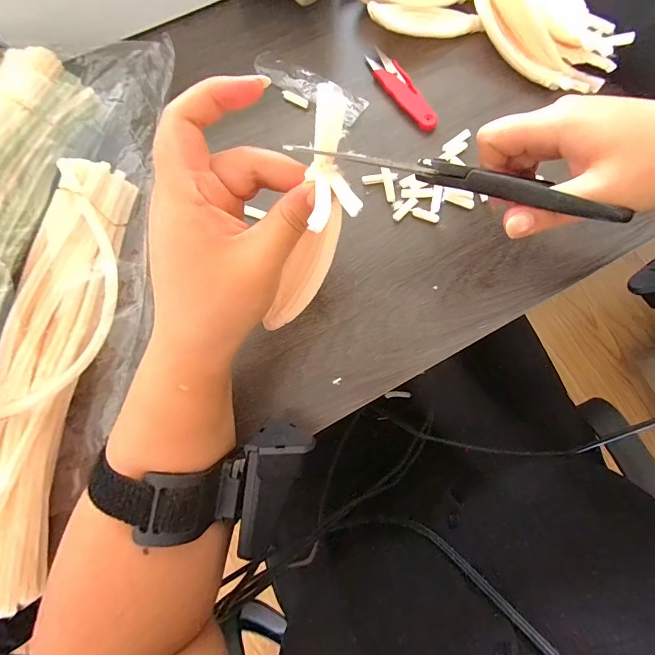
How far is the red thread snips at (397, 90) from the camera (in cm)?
34.3
